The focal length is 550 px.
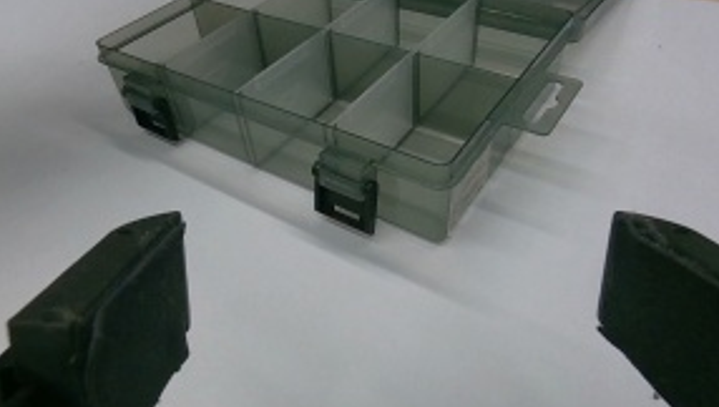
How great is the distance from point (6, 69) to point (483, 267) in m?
0.321

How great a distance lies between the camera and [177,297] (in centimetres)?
8.6

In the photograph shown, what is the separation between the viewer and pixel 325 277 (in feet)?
0.673

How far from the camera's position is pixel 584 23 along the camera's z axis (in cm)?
26.8

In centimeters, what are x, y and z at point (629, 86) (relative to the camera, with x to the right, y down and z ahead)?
(13.7, -5.9, 27.9)

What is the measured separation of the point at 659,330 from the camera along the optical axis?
81 mm

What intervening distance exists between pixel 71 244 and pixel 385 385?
14.5 cm

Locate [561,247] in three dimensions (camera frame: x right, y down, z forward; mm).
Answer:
(77, 17, 208)

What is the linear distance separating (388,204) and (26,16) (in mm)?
344

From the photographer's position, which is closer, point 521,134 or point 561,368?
point 561,368

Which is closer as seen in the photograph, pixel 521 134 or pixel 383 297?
pixel 383 297

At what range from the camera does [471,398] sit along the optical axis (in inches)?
6.61

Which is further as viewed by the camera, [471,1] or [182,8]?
[182,8]

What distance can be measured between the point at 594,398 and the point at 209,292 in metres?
0.135

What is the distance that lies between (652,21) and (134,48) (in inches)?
11.61

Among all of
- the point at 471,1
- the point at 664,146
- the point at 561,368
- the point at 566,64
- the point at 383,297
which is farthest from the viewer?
the point at 566,64

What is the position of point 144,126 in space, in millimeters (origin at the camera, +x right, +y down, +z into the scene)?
(-108, -38, 271)

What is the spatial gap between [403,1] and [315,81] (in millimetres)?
78

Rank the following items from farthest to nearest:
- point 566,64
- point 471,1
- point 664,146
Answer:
point 566,64 > point 471,1 > point 664,146

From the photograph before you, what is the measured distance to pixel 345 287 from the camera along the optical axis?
201mm

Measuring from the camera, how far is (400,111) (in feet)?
0.815

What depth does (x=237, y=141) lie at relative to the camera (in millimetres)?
246

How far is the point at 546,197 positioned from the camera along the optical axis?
228 mm
